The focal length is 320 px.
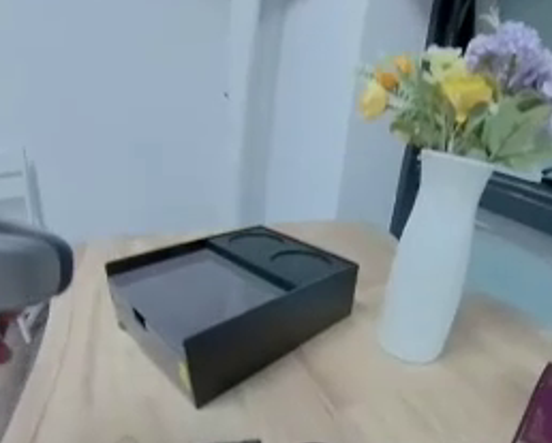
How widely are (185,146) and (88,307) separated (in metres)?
1.452

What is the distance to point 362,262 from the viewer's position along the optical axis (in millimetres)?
626

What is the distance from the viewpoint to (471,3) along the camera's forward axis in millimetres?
891

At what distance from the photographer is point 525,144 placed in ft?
0.834

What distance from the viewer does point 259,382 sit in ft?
1.012

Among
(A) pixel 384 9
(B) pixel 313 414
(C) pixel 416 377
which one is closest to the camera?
(B) pixel 313 414

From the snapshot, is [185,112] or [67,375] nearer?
[67,375]

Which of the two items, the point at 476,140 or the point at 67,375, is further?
the point at 67,375

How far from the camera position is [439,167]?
0.292 m

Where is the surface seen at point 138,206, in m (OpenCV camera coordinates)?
(-0.754, -0.096, 1.808)

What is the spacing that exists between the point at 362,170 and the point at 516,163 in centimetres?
78.9

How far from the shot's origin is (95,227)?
5.825ft

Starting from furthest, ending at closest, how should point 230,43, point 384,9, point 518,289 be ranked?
point 230,43 > point 384,9 > point 518,289

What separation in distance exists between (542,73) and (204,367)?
0.405 meters

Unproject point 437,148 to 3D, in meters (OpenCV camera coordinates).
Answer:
(0.163, -0.082, 0.311)

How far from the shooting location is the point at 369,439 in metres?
0.233

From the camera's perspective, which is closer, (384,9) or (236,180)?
(384,9)

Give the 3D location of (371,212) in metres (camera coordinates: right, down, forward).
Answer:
(0.331, -0.037, 1.115)

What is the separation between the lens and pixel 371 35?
91.0 centimetres

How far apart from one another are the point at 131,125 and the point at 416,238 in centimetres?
170.0

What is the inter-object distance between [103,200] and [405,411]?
184.5 cm

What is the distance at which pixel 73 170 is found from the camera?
1.654 metres

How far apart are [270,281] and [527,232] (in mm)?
764
